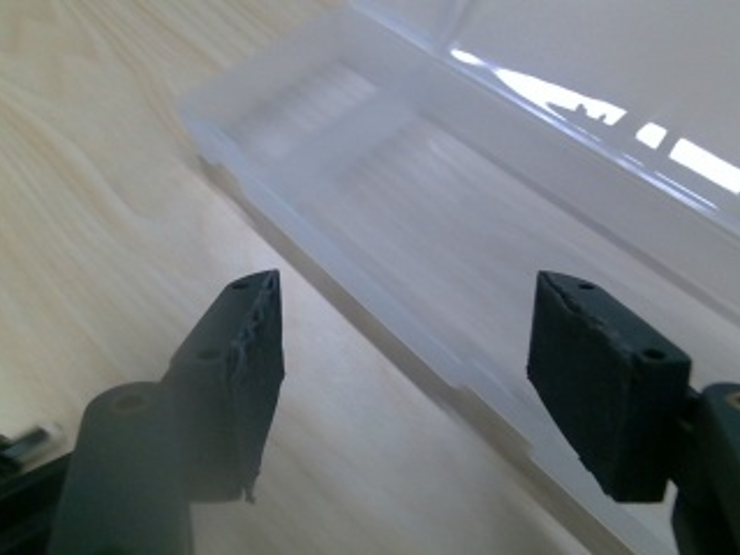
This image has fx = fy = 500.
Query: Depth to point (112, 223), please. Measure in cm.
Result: It's roughly 15.5 cm from the lens.
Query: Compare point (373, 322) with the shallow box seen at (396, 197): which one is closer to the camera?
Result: point (373, 322)
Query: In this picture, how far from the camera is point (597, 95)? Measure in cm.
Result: That's 17.8 cm.
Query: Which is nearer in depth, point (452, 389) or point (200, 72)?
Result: Point (452, 389) is the nearer one.
